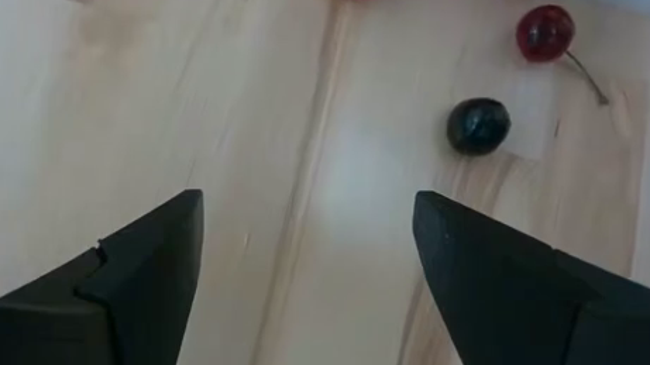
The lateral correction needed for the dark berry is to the right.
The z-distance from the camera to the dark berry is 18.0 cm.
